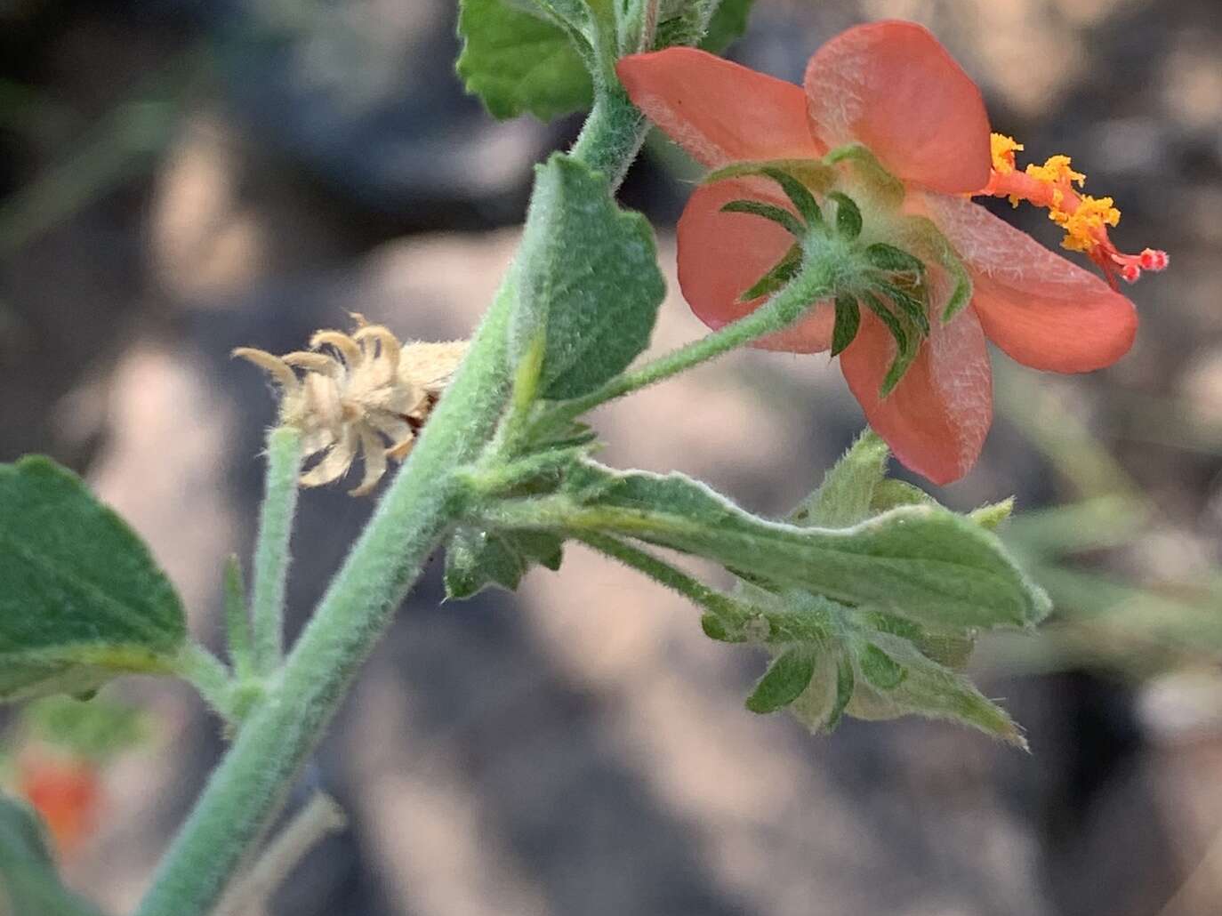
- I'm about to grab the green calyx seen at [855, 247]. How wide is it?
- 1.2 centimeters
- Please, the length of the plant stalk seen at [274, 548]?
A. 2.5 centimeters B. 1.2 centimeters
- B
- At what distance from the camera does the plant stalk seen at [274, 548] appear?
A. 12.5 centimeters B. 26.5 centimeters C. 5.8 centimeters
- A
